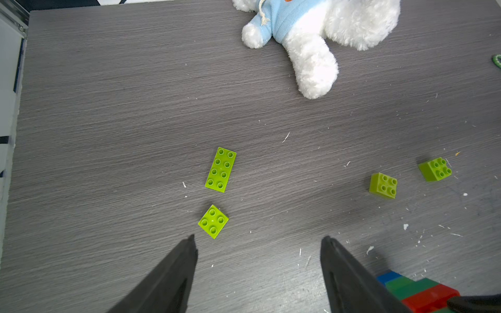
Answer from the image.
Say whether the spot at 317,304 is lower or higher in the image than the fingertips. Lower.
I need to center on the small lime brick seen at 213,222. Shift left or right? Left.
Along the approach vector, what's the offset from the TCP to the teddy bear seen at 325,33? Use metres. 0.312 metres.
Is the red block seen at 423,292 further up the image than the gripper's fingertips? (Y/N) N.
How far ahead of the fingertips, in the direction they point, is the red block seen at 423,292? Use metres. 0.052 metres.
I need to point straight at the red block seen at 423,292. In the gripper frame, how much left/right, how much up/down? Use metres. 0.201 metres to the right; 0.149 metres down.
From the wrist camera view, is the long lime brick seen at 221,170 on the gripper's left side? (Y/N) Y.
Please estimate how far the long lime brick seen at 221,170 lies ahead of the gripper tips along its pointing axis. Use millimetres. 174 millimetres.
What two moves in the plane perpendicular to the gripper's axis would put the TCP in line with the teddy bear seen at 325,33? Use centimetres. 12.8 centimetres to the right; 12.3 centimetres up.
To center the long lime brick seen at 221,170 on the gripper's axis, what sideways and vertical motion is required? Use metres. 0.054 metres to the left; 0.064 metres down.
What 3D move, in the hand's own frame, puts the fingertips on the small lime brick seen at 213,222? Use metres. 0.059 metres to the left; 0.109 metres down; 0.116 metres forward.
